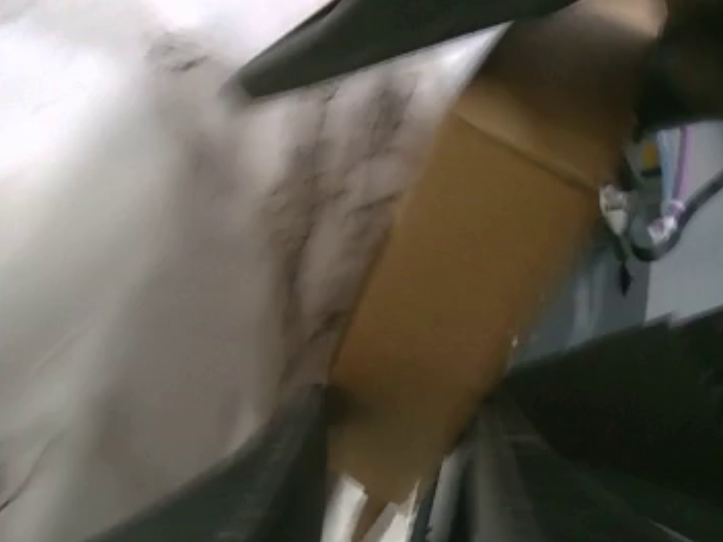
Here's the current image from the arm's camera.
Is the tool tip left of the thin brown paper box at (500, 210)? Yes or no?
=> yes
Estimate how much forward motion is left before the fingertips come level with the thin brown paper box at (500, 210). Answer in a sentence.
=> In the gripper's forward direction, the gap from the tips to the thin brown paper box at (500, 210) measures 0.6 centimeters.
